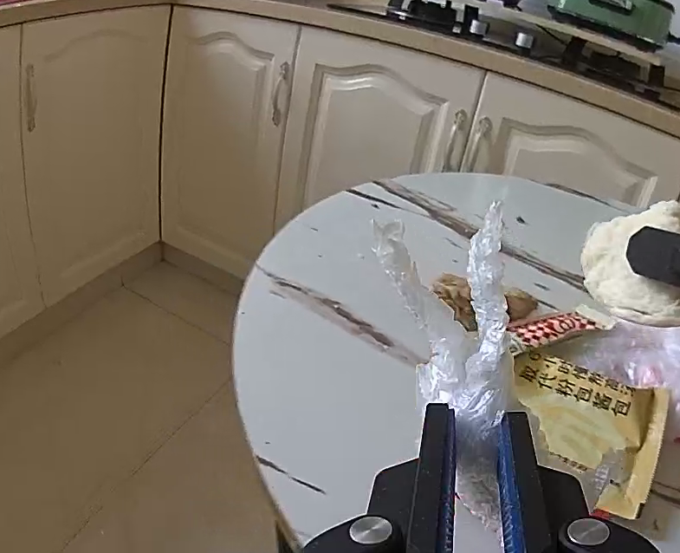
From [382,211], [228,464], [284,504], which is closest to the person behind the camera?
[284,504]

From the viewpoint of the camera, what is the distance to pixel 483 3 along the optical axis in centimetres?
99.9

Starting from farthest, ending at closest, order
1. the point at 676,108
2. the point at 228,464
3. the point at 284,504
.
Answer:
the point at 228,464 > the point at 676,108 > the point at 284,504

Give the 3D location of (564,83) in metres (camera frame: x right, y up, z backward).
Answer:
(0.369, 0.335, -0.873)

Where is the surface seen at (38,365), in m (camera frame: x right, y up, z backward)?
(-0.733, -0.198, -1.198)

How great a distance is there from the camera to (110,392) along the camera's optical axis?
1179 mm

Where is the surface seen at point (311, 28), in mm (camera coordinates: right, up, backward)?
(-77, 494, -1065)

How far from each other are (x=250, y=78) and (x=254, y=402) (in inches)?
41.32

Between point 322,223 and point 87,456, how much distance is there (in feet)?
2.831

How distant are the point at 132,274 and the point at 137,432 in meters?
0.542

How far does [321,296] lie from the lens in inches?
14.36

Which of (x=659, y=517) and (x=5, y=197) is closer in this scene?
(x=659, y=517)

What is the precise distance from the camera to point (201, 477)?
3.399 ft

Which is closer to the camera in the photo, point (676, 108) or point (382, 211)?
point (382, 211)

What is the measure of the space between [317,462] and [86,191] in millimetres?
1178

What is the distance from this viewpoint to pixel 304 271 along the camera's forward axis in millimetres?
387

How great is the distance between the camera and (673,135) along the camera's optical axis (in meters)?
0.812

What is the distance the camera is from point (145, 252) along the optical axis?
1.525m

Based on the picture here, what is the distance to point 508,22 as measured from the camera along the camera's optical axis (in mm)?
1005

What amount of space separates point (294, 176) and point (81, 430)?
71.8 centimetres

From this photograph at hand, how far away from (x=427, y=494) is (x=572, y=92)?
934 mm

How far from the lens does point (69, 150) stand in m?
1.134

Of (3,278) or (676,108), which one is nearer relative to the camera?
(676,108)
